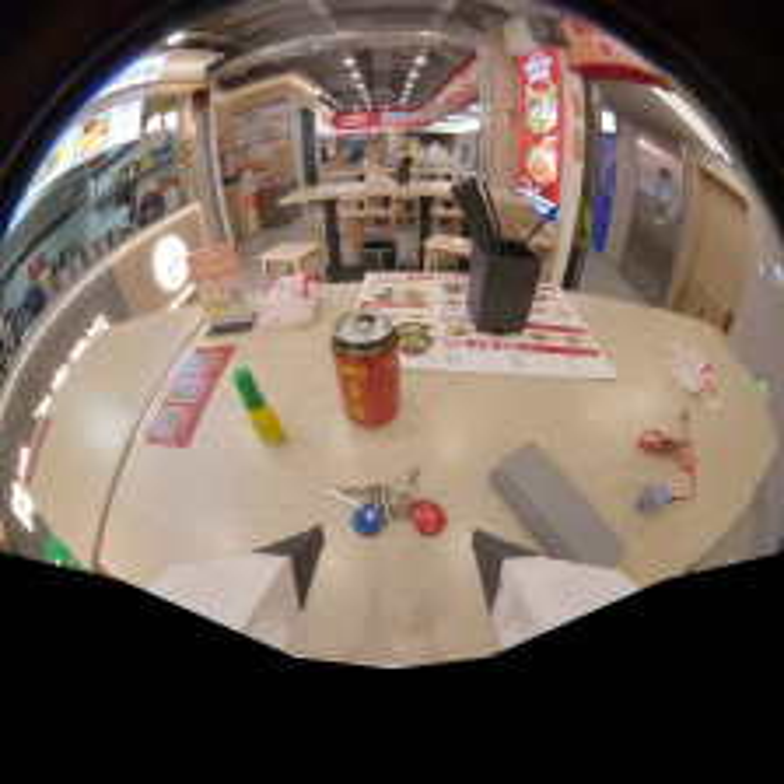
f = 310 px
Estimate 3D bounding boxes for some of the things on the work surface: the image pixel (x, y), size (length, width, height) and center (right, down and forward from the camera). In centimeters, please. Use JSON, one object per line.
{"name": "red soda can", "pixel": [365, 344], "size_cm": [5.9, 4.9, 11.2], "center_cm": [-2.5, -1.3, 30.0]}
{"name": "yellow glue bottle", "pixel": [267, 425], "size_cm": [2.9, 1.9, 9.3], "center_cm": [-12.6, 2.2, 28.2]}

